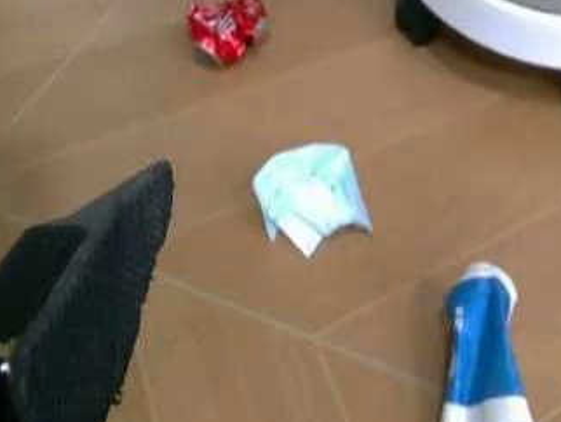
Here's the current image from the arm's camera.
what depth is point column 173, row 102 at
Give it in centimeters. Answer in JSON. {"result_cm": 69.4}
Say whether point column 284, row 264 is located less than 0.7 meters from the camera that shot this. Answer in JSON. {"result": true}
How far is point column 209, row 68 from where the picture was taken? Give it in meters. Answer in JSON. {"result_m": 0.727}
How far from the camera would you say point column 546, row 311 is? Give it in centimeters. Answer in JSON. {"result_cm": 51.7}
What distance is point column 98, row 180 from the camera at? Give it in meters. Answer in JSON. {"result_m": 0.633}
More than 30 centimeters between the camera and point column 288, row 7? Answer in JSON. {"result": true}
